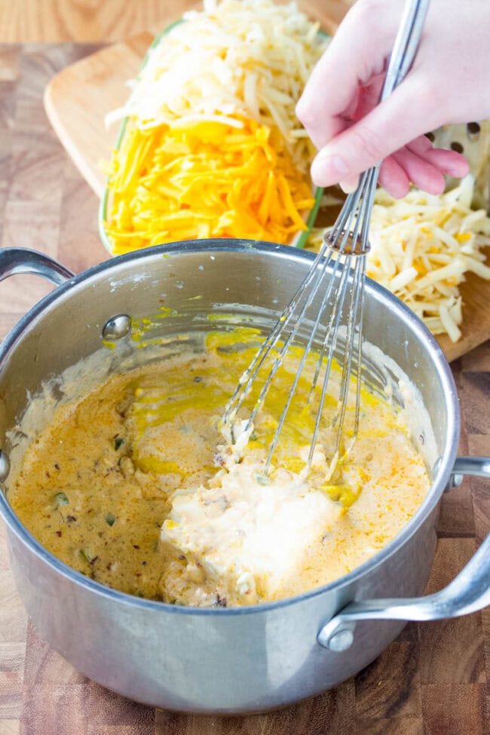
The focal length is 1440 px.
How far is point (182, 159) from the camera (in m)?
0.86
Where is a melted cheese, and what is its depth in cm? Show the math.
Location: (209, 496)
Edge pixels: (10, 478), (427, 490)
Size in pixels = √((427 − 10)² + (490 − 478)²) = 417 px
Real size ≈ 21.0 cm
Distance = focal length × real size / size in pixels = 1440 × 21.0 / 417 = 72.5 cm
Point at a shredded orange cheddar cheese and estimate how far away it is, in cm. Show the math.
Location: (203, 185)
Edge pixels: (108, 188), (306, 182)
Size in pixels = √((306 − 108)² + (188 − 182)²) = 198 px
Real size ≈ 11.8 cm
Distance = focal length × real size / size in pixels = 1440 × 11.8 / 198 = 85.8 cm
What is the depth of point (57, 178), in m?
0.94
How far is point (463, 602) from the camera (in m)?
0.58
